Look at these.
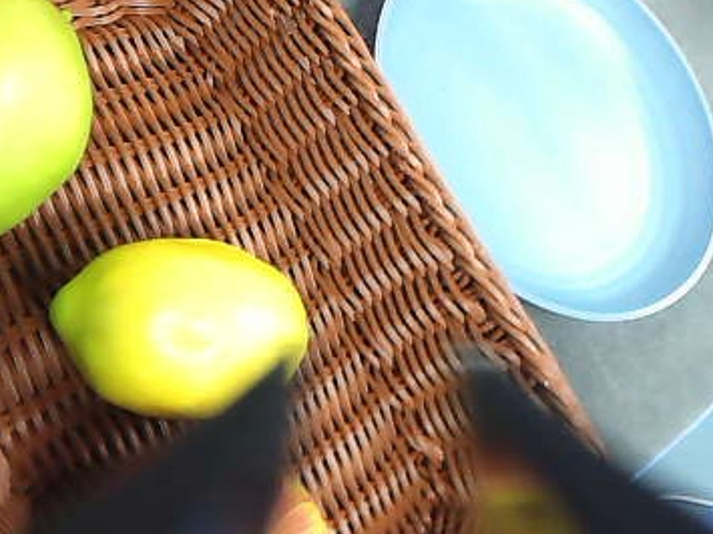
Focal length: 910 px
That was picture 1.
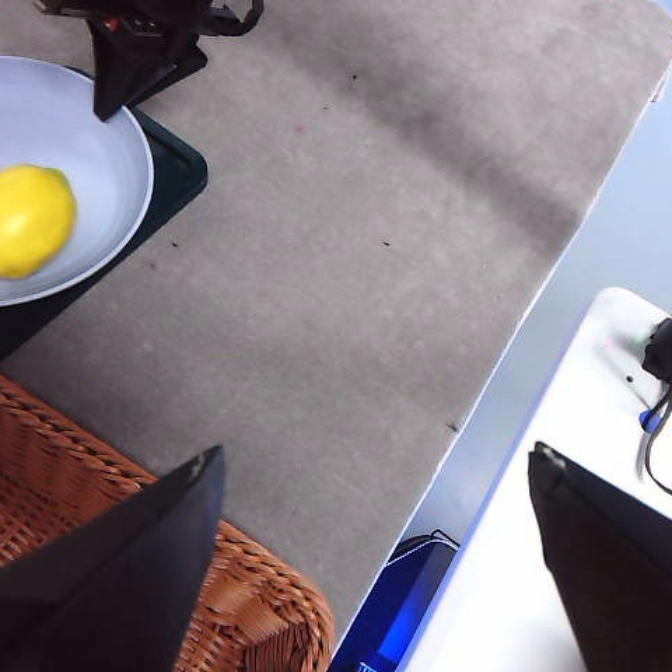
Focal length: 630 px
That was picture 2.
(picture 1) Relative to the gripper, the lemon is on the left.
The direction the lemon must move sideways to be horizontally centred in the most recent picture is right.
